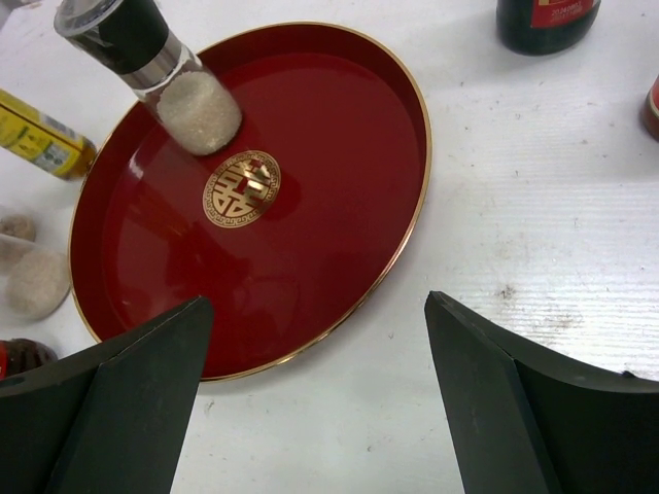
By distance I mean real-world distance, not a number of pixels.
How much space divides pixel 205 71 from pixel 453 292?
9.74 inches

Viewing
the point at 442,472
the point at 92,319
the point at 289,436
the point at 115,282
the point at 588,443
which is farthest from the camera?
the point at 115,282

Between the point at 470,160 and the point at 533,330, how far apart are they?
0.118m

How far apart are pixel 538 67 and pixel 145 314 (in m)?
0.336

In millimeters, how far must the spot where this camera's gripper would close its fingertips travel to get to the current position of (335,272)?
117

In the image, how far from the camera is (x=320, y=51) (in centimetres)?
34.7

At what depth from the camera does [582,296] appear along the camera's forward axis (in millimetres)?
217

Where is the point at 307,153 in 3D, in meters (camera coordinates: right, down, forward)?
(-0.018, -0.075, 0.312)

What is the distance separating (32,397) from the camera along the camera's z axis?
6.1 cm

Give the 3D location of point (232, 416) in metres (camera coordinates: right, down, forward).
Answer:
(-0.063, 0.105, 0.256)

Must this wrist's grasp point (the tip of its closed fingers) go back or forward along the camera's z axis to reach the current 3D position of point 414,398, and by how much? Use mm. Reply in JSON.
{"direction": "forward", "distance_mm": 76}

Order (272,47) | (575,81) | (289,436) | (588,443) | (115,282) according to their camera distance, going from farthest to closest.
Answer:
(272,47)
(115,282)
(575,81)
(289,436)
(588,443)

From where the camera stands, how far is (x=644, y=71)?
9.99 inches

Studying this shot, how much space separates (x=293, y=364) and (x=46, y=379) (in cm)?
19.0

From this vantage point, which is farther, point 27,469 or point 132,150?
point 132,150

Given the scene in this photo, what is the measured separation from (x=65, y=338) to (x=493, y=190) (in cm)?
34.7

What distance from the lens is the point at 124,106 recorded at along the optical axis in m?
0.426

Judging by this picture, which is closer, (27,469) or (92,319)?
(27,469)

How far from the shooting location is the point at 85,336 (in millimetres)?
322

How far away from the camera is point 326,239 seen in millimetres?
277

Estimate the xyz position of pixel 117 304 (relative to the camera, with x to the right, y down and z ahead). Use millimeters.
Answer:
(-168, 42, 317)

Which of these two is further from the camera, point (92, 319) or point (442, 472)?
point (92, 319)

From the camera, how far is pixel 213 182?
33.3cm

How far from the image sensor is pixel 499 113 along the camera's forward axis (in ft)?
0.905

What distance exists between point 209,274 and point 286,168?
0.326 ft

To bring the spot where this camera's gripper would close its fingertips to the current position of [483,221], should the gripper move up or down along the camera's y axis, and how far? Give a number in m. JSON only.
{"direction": "up", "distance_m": 0.037}

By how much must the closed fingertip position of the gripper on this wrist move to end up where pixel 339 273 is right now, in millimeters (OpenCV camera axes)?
(10, -5, 115)
